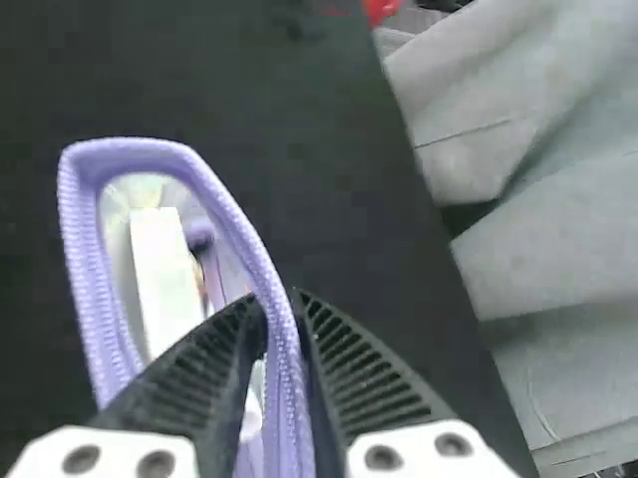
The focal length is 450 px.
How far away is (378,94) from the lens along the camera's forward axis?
0.536 metres

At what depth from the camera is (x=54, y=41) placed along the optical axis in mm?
366

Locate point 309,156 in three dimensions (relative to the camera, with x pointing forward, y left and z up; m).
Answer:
(0.455, 0.017, 0.084)

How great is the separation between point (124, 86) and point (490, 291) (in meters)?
0.448

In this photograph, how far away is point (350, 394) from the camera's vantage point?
9.5 centimetres

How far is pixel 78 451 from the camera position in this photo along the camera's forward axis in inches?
2.95

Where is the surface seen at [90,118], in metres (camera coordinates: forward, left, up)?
(0.361, 0.189, 0.097)

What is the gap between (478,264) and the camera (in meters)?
0.553

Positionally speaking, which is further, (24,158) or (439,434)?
(24,158)

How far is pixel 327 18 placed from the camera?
0.534 meters

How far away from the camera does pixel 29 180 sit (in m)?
0.325

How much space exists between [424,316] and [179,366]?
0.386 metres

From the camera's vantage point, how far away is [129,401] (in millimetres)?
89

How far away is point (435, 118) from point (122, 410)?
57.3cm

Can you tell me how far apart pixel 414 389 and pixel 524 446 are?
0.454 m

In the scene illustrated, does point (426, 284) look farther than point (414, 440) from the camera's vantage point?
Yes

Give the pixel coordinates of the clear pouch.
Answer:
[99,259]

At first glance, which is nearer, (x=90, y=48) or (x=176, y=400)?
(x=176, y=400)
